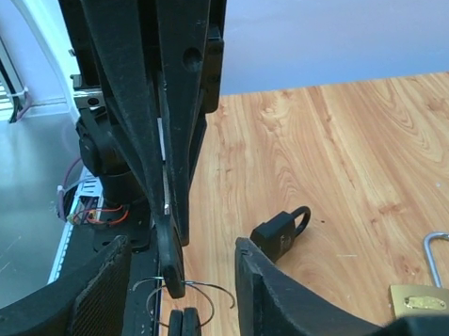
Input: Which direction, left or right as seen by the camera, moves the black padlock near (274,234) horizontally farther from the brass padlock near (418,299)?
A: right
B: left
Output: B
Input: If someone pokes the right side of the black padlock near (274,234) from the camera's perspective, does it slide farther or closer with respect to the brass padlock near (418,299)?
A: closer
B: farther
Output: B
